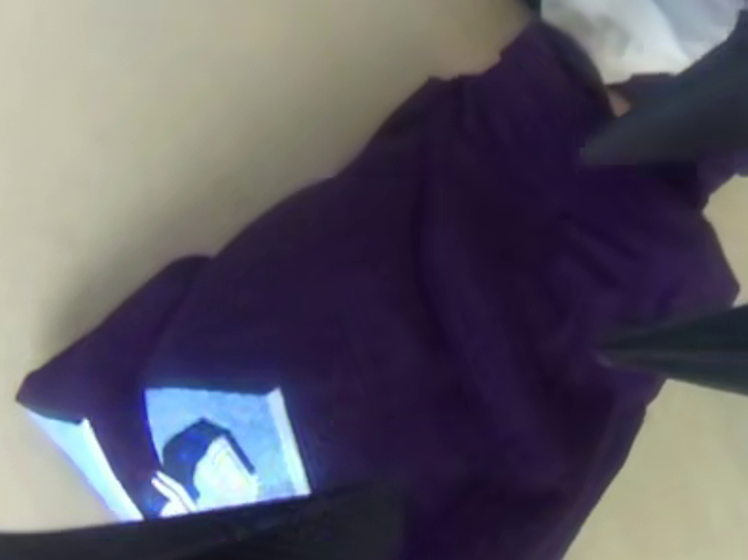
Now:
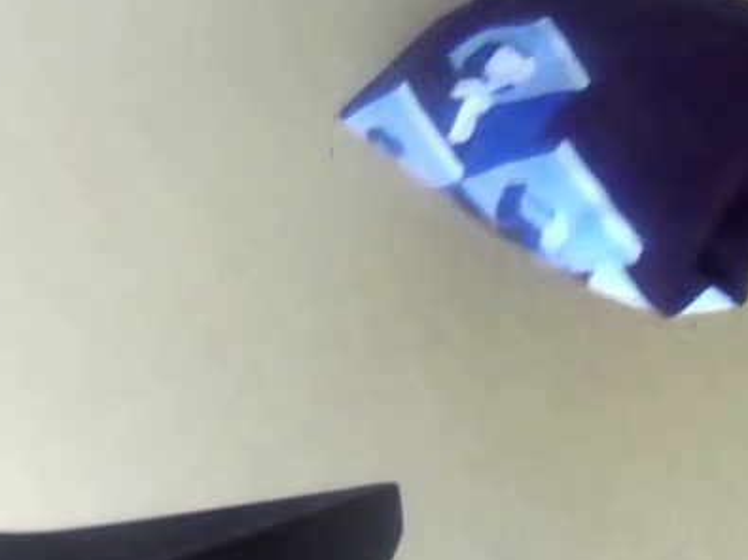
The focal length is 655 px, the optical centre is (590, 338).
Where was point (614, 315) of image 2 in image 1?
hidden
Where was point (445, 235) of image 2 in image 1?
hidden
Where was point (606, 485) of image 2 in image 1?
out of view
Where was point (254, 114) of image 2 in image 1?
[57, 275]
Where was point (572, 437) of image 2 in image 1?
out of view
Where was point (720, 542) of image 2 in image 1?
out of view
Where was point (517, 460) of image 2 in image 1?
out of view
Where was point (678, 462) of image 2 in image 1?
out of view
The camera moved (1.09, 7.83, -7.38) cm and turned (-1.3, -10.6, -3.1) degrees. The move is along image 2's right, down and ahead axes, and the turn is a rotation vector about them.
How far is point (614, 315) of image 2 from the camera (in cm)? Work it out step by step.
Match in image 1: hidden, so can't triangulate
Estimated depth ≈ 40.5 cm
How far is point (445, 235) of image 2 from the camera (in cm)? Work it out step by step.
Match in image 1: hidden, so can't triangulate
Estimated depth ≈ 34.8 cm
